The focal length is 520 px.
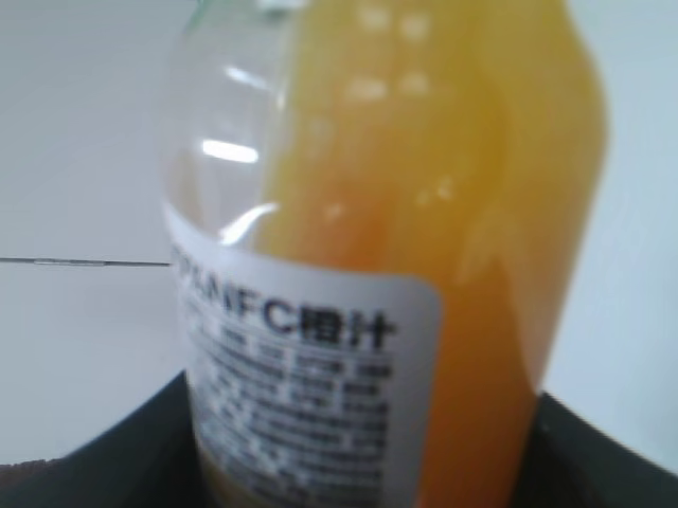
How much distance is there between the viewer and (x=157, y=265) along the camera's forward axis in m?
0.41

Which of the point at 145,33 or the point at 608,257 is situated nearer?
the point at 608,257

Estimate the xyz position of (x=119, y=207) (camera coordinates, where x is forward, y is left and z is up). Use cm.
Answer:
(38.8, 16.6, 2.3)

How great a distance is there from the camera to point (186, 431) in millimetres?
81

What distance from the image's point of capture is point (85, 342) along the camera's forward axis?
40.3cm

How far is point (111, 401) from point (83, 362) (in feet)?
0.14

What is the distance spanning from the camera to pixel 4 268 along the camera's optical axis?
14.57 inches

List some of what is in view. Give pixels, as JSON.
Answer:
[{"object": "bottle", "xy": [403, 212]}]

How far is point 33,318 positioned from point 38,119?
14.4 cm

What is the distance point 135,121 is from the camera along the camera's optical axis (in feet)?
1.24

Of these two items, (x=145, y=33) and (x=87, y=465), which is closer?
(x=87, y=465)

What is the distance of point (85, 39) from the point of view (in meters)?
0.35

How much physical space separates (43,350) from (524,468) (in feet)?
1.33

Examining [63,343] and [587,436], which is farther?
[63,343]

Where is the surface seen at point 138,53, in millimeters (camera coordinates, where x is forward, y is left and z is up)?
(368, 143, 130)

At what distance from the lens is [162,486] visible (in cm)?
7.1

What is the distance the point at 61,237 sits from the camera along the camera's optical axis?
0.38 m

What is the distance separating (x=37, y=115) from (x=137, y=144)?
0.210ft
